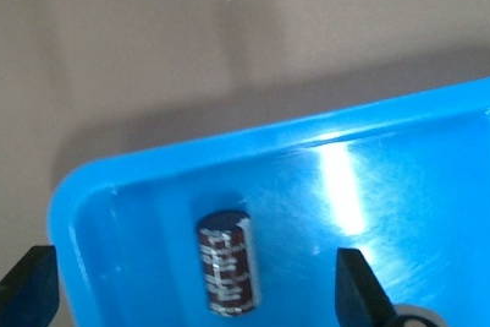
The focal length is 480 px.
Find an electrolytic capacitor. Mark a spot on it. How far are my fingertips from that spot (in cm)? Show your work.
Where the fingertips would meet: at (196, 274), depth ≈ 16.4 cm
Electrolytic capacitor: at (227, 262), depth ≈ 23.7 cm
Ahead = object depth - fingertip depth = 23.7 - 16.4 = 7.3 cm
Right of the fingertips ≈ 1.1 cm
Down from the fingertips ≈ 2.2 cm
Straight-line distance = sqrt(ahead^2 + right^2 + down^2) = sqrt(7.3^2 + 1.1^2 + 2.2^2) = 7.7 cm
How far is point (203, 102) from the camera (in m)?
0.252
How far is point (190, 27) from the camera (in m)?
0.245
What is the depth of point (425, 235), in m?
0.261
